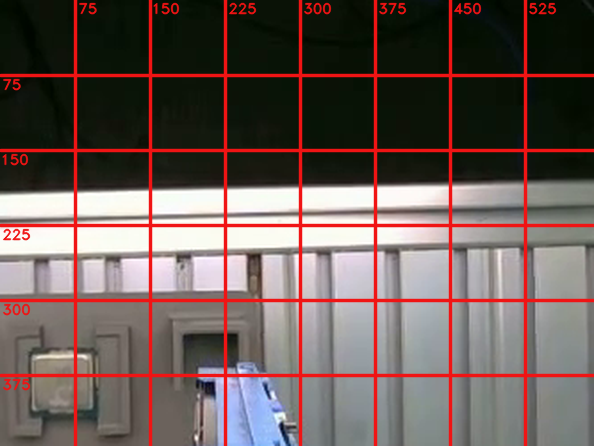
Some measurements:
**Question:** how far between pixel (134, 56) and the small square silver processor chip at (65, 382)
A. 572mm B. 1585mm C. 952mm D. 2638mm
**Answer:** C

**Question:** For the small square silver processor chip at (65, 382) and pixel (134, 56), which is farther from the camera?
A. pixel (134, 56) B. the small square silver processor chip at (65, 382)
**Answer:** A

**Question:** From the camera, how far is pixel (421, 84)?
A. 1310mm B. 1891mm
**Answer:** A

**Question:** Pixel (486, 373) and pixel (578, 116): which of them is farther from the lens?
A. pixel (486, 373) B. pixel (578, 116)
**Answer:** B

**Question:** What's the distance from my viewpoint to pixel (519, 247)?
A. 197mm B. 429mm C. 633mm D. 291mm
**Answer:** B

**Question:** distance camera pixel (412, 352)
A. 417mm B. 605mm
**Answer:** A

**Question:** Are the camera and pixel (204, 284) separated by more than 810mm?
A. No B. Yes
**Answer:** A

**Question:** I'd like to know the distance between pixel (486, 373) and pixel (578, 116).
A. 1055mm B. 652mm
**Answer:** A

